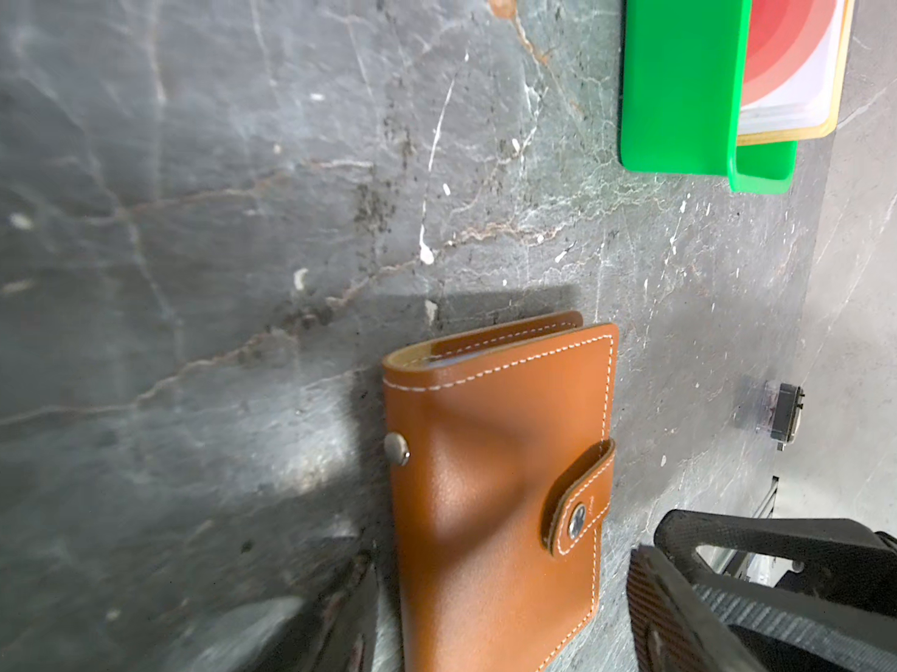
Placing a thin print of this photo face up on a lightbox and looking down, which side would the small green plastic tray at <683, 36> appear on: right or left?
right
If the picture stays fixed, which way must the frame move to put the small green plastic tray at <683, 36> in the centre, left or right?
right
